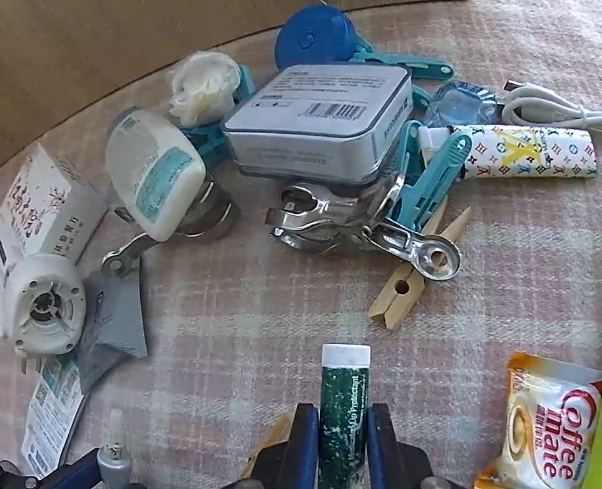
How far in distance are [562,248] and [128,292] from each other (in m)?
0.215

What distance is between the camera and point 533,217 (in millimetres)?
142

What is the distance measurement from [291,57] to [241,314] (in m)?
0.144

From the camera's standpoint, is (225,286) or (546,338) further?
(225,286)

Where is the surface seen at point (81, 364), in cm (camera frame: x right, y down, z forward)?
(-13.9, 6.7, 20.3)

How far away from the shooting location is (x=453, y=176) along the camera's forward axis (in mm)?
139

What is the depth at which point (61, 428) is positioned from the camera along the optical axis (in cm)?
19.6

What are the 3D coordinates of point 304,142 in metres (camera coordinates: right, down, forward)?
(0.001, -0.038, 0.141)

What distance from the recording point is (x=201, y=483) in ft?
0.511

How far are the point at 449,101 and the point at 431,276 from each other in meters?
0.083

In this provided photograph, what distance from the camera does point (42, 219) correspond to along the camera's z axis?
0.720ft

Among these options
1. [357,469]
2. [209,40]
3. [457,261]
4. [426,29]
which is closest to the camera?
[357,469]

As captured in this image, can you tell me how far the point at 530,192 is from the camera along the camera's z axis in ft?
0.478

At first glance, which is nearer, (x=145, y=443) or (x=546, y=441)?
(x=546, y=441)

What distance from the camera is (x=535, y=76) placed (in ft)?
0.536

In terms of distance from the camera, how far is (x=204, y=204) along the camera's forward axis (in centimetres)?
17.7

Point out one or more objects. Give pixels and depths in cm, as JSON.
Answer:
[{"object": "checked tablecloth", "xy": [214, 298], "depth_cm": 18.5}, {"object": "green lip balm stick", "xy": [341, 436], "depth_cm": 10.6}]

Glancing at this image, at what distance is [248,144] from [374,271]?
75 millimetres
